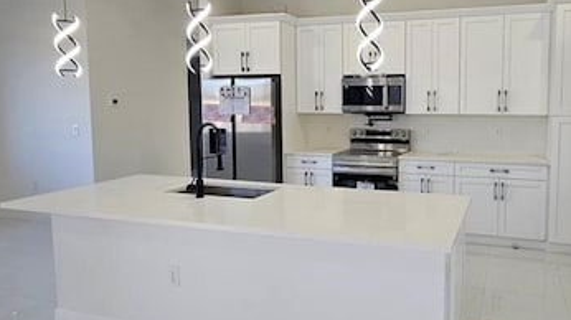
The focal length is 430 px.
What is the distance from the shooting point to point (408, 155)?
4.39m

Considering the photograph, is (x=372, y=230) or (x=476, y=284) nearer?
(x=372, y=230)

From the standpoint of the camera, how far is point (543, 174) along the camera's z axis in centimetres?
368

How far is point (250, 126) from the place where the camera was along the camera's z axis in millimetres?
4988

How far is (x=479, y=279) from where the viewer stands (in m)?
3.33

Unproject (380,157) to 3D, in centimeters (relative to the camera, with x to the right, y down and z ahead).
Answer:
(103, -3, 447)

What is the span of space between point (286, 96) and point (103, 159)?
2.28 m

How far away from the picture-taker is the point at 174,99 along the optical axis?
6535 mm

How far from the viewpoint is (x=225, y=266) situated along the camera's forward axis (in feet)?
8.34

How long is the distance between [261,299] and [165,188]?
113cm

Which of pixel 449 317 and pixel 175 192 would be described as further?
pixel 175 192

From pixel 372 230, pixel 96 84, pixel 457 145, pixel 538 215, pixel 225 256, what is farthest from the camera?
pixel 96 84

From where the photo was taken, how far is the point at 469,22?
4.03 m

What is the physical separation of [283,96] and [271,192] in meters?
2.18

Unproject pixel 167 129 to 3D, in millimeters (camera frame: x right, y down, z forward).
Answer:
(-1543, -445, 6447)

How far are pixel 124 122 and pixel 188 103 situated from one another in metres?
1.10

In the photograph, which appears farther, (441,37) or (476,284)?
(441,37)

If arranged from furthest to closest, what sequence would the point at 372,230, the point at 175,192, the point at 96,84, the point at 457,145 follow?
the point at 96,84, the point at 457,145, the point at 175,192, the point at 372,230

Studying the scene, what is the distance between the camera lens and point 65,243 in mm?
3137

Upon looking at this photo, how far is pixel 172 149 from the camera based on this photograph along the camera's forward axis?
21.5 ft

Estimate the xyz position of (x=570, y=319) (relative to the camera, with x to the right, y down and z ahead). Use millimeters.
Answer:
(1902, 1078, 2605)

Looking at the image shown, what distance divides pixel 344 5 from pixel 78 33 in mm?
2981

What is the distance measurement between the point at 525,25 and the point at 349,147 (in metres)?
2.40
